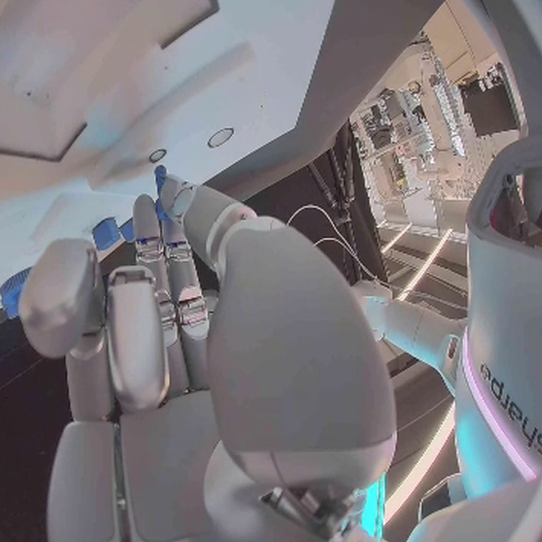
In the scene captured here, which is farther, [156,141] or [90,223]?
[90,223]

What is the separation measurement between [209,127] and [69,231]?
129 millimetres

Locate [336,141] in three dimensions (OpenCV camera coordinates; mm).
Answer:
(222, -326, 602)

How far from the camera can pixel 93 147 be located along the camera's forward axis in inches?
2.64

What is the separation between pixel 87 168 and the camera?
0.247 ft

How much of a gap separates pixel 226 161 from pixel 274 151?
0.10 m

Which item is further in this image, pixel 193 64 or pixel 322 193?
pixel 322 193

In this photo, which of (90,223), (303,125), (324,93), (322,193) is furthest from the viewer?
(322,193)

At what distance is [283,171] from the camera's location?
19.56 inches

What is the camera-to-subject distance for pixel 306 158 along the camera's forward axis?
1.599 feet

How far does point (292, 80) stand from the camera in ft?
0.41

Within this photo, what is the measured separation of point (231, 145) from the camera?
0.17 m

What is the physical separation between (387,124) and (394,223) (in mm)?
2177

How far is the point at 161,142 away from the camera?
10.1cm

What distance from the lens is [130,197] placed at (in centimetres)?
13.5

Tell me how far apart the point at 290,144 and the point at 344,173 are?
0.41 metres

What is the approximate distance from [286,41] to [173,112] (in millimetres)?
69

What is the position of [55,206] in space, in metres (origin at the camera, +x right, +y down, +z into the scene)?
(-0.129, -0.032, 0.076)

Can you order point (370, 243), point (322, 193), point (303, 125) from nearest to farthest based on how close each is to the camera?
1. point (303, 125)
2. point (322, 193)
3. point (370, 243)

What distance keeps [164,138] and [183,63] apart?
0.04 metres

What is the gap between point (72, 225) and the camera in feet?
0.34

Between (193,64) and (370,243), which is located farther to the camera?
(370,243)

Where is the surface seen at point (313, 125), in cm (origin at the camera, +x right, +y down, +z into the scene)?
(6.7, -16.3, 26.6)
